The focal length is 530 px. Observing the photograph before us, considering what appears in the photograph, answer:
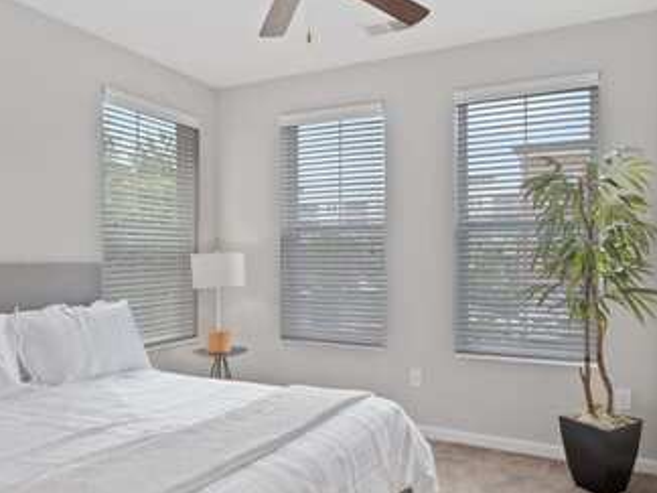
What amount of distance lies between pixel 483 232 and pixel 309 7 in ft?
5.92

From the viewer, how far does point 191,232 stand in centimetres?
441

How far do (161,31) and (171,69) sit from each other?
2.31ft

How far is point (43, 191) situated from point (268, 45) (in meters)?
1.72

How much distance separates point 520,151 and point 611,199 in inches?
31.3

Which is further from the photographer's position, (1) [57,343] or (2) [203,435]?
(1) [57,343]

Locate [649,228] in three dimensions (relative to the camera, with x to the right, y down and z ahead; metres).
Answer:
(1.74, -0.10, 2.81)

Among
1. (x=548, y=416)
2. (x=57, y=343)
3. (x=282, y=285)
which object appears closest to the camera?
(x=57, y=343)

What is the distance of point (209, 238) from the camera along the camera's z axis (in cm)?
460

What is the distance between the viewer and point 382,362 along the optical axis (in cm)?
394

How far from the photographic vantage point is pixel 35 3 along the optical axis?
3128 mm

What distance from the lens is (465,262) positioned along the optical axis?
3.66 meters

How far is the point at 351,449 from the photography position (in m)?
1.96

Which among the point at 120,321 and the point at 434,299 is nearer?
the point at 120,321

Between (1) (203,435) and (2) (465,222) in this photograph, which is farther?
(2) (465,222)

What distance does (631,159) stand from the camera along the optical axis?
9.58ft

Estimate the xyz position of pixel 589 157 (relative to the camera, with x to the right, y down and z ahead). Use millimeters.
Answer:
(1637, -556, 3272)

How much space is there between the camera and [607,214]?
9.10ft

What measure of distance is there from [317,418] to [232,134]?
3.07 m

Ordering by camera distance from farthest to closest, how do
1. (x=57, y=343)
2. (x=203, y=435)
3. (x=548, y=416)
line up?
(x=548, y=416) > (x=57, y=343) > (x=203, y=435)

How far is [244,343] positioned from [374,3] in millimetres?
3047

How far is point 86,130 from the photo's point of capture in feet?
11.5

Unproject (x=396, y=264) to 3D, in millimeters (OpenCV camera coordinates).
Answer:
(510, 137, 3898)
